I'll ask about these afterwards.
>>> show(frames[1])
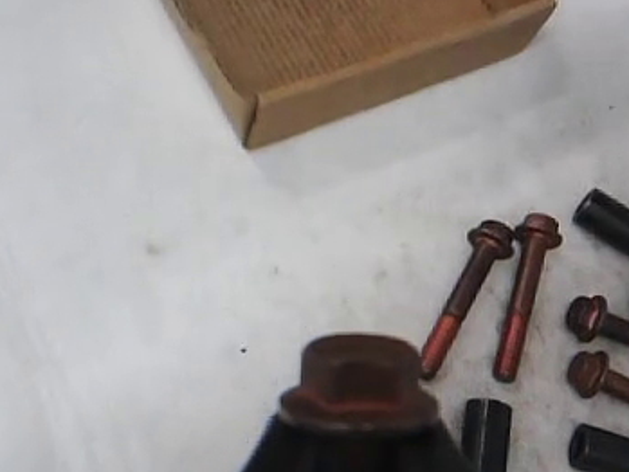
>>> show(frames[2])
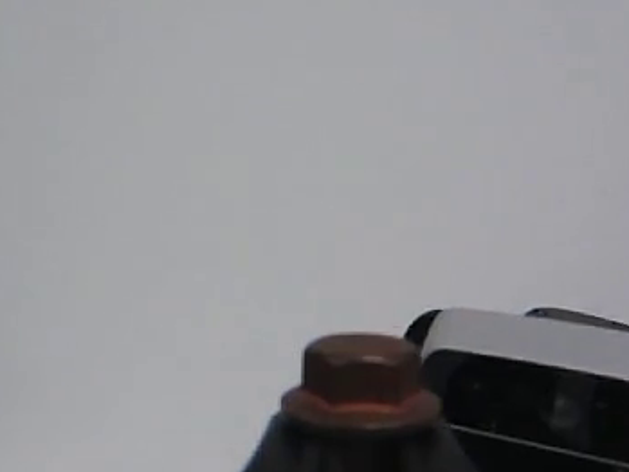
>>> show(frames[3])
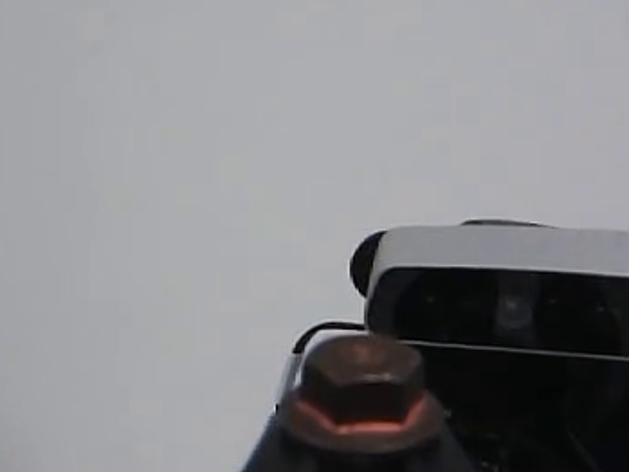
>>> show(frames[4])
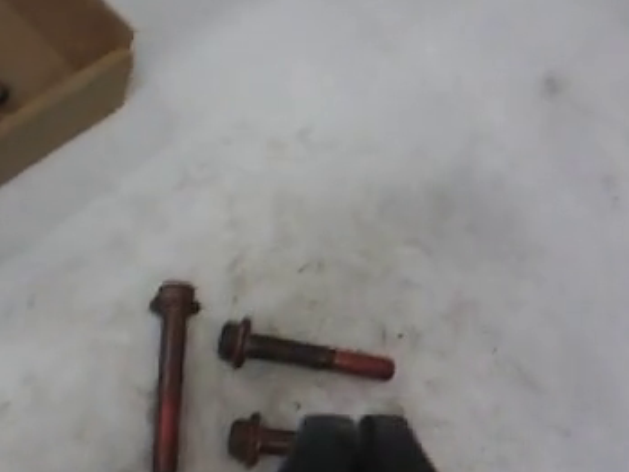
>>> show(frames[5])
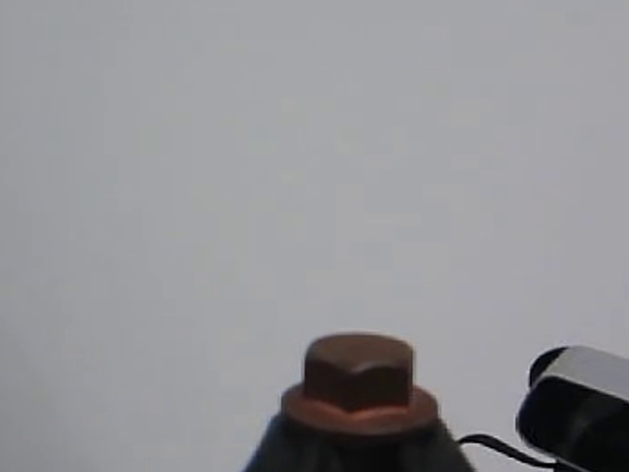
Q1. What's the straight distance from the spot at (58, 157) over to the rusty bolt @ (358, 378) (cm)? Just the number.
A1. 70.8

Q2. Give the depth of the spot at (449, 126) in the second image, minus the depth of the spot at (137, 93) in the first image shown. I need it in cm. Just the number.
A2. 21.1

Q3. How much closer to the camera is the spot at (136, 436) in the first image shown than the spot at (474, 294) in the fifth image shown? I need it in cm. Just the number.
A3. 34.8

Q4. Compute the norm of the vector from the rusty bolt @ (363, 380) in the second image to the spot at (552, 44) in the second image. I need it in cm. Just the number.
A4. 50.2

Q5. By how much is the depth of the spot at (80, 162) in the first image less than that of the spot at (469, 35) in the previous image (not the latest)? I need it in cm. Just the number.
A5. 10.9

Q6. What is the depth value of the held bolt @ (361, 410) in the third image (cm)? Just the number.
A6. 10.8

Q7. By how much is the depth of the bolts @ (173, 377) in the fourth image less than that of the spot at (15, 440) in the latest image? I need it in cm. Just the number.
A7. 52.4

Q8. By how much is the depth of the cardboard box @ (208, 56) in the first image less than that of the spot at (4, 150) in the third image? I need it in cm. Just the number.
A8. 36.5

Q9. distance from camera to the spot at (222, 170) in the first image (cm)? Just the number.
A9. 37.8

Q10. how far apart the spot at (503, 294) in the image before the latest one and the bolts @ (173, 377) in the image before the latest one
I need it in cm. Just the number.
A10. 15.6

